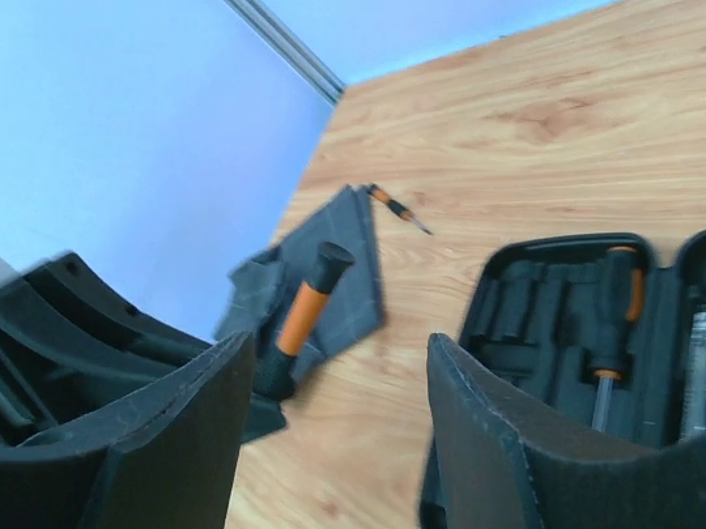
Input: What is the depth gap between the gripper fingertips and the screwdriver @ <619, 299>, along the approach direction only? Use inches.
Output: about 5.3 inches
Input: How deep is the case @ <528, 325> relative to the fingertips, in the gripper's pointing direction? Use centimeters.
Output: about 15.3 centimeters
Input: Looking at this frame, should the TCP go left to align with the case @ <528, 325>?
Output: no
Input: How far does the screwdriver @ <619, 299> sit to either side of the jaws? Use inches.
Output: right 7.3 inches
